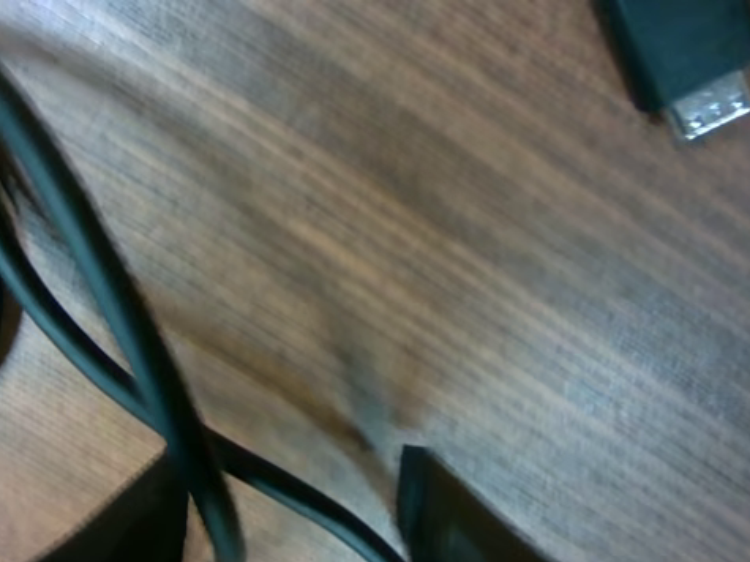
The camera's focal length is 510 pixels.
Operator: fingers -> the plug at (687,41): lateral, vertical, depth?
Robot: right 2.2 inches / up 2.8 inches / forward 0.4 inches
